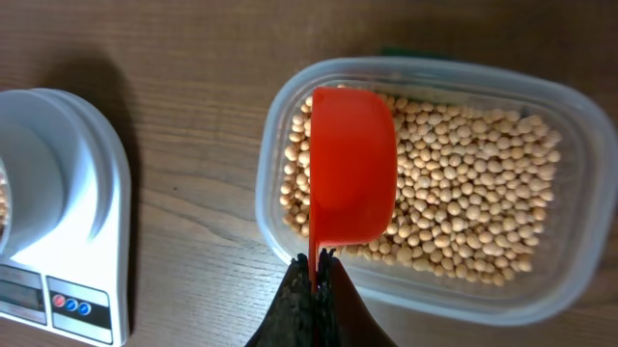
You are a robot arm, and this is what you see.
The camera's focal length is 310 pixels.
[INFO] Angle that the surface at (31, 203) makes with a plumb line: 14 deg
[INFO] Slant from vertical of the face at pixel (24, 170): 15 deg
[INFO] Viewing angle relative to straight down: 14 deg
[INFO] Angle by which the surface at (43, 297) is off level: 8 deg
